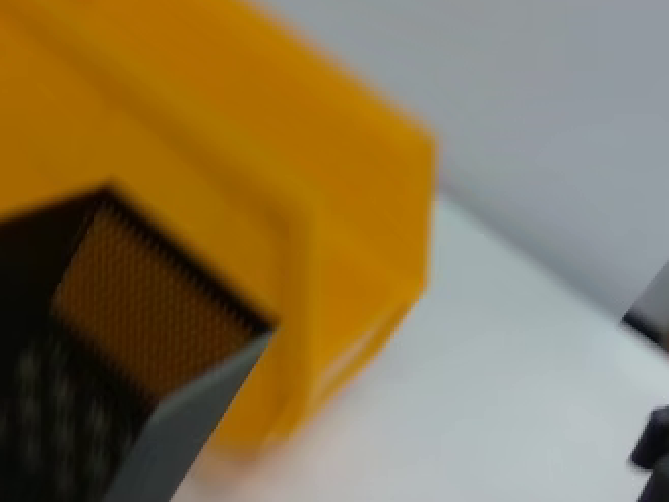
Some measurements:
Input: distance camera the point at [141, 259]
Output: 0.379 metres
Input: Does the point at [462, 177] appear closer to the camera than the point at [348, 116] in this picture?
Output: no
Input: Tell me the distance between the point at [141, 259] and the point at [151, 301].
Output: 0.014 metres
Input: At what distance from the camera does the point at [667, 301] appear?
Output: 2.877 metres
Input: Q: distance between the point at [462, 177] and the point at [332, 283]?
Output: 0.322 metres
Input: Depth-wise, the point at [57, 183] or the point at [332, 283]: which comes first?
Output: the point at [57, 183]
